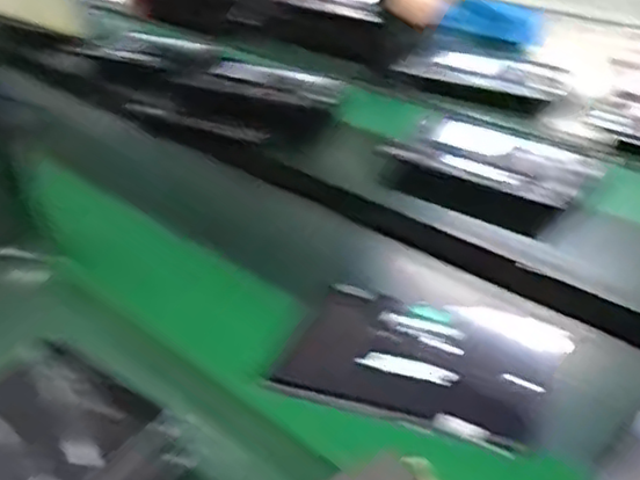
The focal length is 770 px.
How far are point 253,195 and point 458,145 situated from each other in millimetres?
384

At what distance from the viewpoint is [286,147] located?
4.162 ft

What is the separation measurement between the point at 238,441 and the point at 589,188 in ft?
1.889

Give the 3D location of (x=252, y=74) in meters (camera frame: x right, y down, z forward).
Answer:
(-0.117, -0.284, 1.310)

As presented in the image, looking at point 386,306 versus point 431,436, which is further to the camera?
point 386,306

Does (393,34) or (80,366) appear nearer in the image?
(80,366)

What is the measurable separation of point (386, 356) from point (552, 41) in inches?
31.85

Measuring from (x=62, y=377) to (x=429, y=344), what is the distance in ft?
1.122

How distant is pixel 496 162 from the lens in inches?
41.14

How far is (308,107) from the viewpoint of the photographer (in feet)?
4.076

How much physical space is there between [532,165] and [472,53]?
401 mm

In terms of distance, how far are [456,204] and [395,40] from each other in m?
0.446

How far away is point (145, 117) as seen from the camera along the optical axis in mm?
1256

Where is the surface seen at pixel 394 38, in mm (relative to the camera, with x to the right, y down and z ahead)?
(132, -356, 1335)

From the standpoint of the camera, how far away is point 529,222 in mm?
997

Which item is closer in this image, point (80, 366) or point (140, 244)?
point (80, 366)

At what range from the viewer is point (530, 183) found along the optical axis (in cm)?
99.0

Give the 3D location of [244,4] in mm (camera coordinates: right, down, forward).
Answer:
(-171, -532, 1710)

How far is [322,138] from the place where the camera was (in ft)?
4.111

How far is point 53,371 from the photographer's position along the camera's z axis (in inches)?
26.79

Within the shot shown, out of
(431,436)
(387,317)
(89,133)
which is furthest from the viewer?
(89,133)

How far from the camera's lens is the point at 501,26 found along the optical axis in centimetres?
133.2

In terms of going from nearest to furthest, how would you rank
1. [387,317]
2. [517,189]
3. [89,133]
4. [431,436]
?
[431,436] → [387,317] → [517,189] → [89,133]
